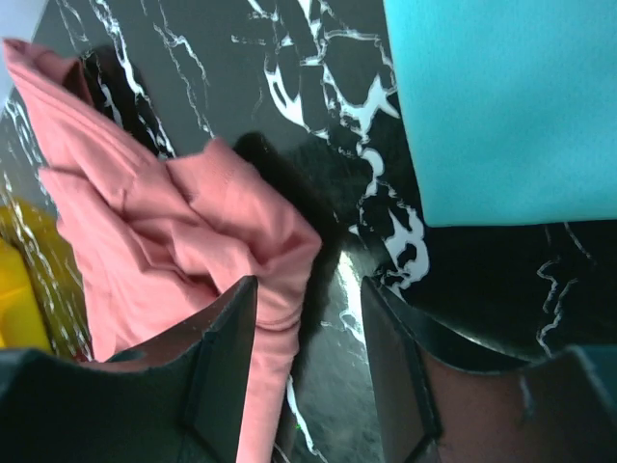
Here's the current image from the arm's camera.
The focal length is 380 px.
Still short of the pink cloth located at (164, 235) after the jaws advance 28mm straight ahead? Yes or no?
yes
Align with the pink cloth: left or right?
left
